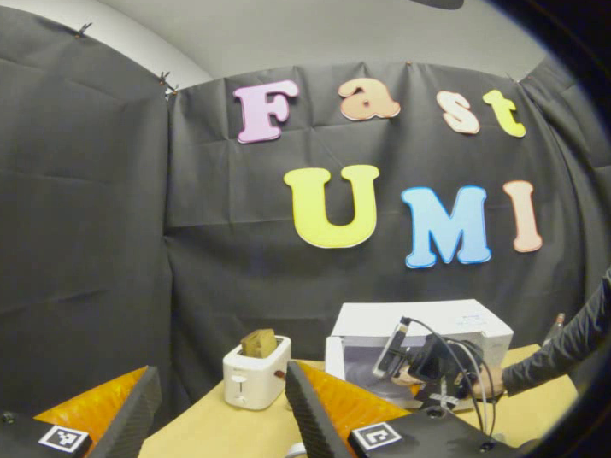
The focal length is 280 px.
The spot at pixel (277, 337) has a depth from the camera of 75 cm.
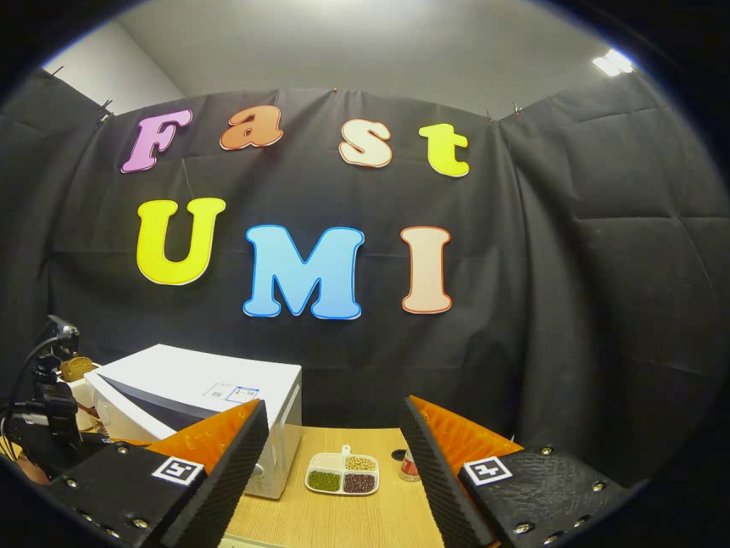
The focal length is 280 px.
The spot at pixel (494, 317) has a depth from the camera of 77 cm.
